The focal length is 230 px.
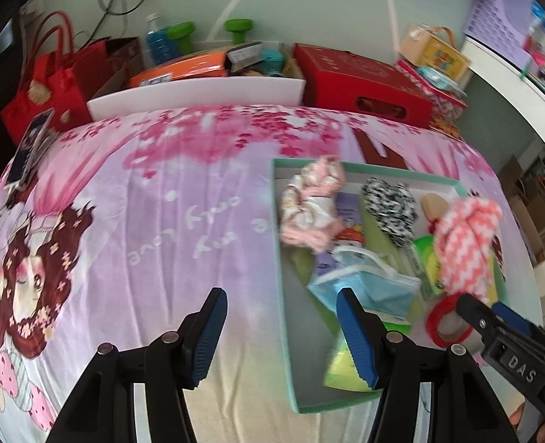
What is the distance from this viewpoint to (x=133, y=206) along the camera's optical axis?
218 millimetres

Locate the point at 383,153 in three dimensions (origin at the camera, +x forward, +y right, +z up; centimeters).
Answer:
(31.3, 16.7, 10.5)

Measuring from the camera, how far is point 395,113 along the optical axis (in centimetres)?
44.7

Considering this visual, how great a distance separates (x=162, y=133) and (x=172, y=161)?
66mm

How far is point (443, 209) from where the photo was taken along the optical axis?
0.248 meters

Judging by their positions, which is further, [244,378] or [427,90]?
[427,90]

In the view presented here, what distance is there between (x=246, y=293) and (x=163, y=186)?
5.92 inches

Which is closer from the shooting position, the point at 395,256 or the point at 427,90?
the point at 395,256

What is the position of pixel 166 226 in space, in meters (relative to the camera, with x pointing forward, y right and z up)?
(0.211, -0.105, -0.004)

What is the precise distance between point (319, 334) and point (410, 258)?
0.415 feet

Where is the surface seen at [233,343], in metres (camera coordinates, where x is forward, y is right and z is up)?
(0.161, -0.031, -0.094)

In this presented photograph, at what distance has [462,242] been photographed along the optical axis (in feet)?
0.566

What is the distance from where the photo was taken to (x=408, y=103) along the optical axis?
432 millimetres

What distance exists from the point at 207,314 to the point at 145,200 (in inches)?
7.26

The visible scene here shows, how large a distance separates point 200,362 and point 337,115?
15.44 inches

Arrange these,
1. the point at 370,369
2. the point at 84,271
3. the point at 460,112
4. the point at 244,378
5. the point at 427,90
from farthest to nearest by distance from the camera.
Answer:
the point at 460,112
the point at 427,90
the point at 84,271
the point at 244,378
the point at 370,369

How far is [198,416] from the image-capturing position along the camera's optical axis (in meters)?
0.123

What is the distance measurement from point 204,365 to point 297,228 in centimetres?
13.0

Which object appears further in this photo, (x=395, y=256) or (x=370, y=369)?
(x=395, y=256)

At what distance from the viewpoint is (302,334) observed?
0.169m

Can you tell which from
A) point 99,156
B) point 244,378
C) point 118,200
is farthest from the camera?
point 99,156

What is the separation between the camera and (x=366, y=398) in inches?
4.84

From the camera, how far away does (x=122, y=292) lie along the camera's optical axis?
16.8cm
